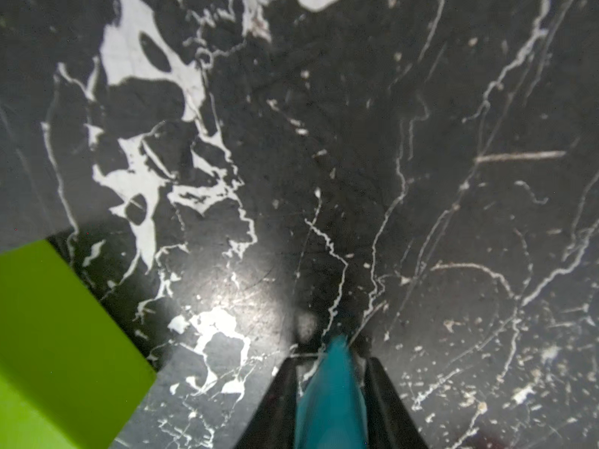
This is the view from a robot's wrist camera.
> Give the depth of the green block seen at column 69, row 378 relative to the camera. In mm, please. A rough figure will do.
73
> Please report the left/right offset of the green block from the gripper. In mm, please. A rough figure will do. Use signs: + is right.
-78
